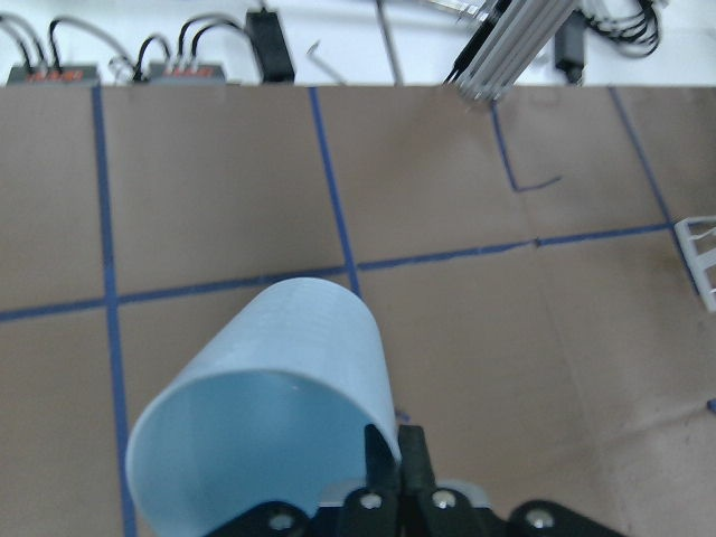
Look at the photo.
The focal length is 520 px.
| the point at (243, 200) distance from lens | 56.4 cm |
| the point at (374, 182) distance from lens | 62.2 cm |
| the point at (206, 515) distance from lens | 15.4 cm |
| the point at (204, 242) distance from lens | 53.2 cm |
| the point at (395, 69) distance from lens | 102.6 cm |
| the point at (226, 74) distance from lens | 83.0 cm |
| camera-to-point at (119, 302) distance | 48.2 cm |
